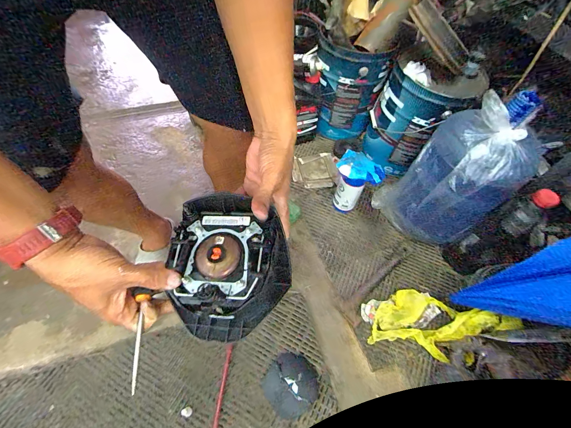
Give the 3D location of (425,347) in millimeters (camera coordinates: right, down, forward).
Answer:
(383, 365, 752)

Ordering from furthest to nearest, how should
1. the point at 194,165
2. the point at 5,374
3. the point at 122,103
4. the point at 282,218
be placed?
the point at 122,103, the point at 194,165, the point at 5,374, the point at 282,218

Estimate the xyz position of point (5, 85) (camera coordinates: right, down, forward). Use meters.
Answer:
(-0.391, -0.179, 0.382)

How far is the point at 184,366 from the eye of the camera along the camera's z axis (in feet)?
2.332

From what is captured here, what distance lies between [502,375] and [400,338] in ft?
0.756

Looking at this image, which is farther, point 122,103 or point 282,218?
point 122,103

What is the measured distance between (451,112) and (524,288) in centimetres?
54.2

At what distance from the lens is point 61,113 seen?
438mm

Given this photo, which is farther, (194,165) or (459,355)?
(194,165)

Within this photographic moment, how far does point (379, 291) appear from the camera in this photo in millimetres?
854

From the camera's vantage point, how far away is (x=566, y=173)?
836 mm

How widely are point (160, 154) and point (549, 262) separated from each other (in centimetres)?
132.1

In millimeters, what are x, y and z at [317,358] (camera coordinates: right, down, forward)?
(86, 392, 744)

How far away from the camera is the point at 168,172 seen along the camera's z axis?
112.0cm

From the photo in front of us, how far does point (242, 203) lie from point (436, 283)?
75.6 cm

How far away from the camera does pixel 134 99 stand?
1.347m

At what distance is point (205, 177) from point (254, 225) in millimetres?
815

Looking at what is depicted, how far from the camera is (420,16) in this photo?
0.785 meters

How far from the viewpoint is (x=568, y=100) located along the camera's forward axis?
827 mm

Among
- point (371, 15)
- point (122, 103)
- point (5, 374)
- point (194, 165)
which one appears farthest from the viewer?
point (122, 103)

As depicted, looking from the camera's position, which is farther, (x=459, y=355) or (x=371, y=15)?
(x=371, y=15)

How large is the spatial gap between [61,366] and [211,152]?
67.0 cm

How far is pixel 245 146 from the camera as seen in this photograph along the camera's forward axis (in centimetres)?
58.9
